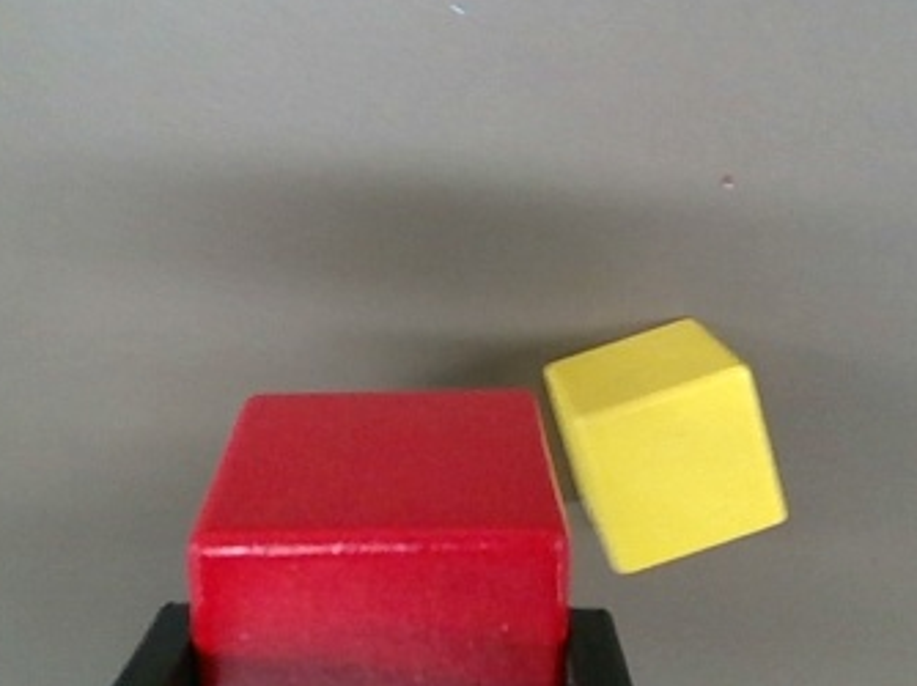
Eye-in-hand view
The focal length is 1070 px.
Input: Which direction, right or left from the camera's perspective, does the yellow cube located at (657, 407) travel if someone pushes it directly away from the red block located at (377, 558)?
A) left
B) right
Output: B) right
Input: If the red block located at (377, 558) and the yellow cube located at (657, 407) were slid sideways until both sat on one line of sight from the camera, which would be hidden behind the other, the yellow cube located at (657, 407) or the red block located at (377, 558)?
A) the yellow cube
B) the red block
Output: A) the yellow cube
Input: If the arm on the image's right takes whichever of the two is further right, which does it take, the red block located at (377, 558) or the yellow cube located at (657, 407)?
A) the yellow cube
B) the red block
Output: A) the yellow cube
